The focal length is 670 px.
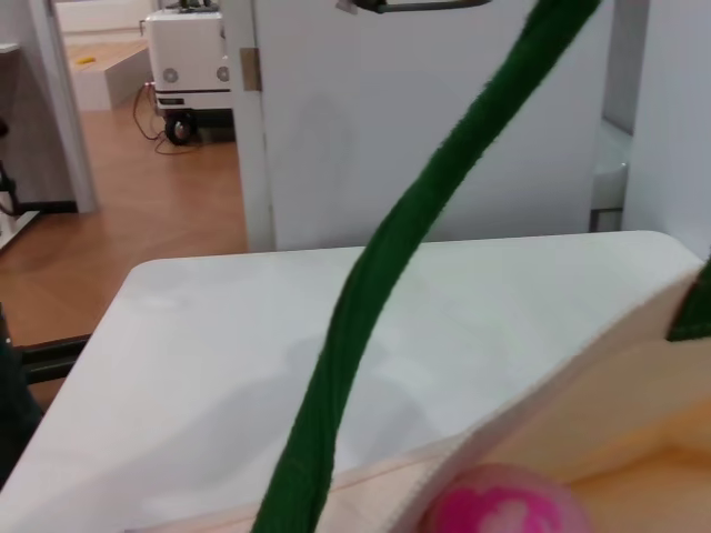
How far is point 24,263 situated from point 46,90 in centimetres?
65.5

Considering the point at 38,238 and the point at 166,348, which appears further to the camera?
the point at 38,238

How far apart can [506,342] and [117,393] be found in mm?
291

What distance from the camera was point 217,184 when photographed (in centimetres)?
269.8

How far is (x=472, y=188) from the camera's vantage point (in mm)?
710

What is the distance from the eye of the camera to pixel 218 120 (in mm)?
3074

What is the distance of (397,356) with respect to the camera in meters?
0.512

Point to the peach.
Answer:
[506, 510]

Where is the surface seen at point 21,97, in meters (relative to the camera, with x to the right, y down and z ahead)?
(-1.196, -0.599, 2.381)

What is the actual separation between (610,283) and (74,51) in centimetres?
389.4

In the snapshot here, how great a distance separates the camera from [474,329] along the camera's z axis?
0.543 m

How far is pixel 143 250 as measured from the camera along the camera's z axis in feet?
7.163

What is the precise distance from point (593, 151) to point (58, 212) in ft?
7.497

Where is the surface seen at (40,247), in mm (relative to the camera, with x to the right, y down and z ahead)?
(-1069, -69, 2252)

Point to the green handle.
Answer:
[378,289]

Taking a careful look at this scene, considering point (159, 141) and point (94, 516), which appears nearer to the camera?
point (94, 516)

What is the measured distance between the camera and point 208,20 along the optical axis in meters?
2.795

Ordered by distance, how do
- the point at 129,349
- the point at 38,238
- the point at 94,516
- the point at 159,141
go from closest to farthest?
the point at 94,516 → the point at 129,349 → the point at 38,238 → the point at 159,141

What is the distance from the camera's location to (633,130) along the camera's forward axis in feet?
2.454
